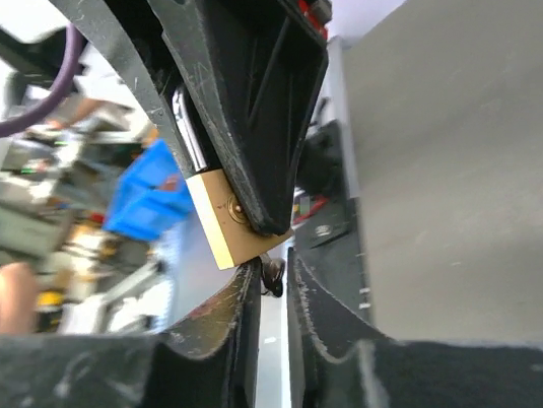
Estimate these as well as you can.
I'd like the distance from the camera to the spot at 331,265. No need to be exact.
Answer:
489 mm.
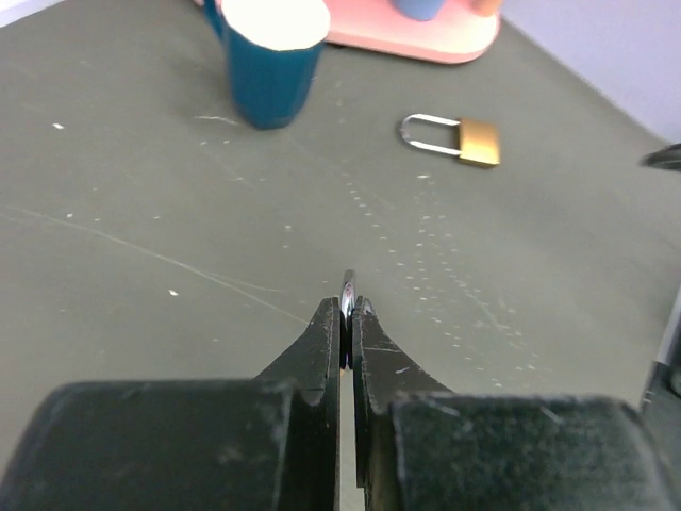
I'd like the distance from the camera to the spot at 566,150. No need to be exact.
Answer:
522 mm.
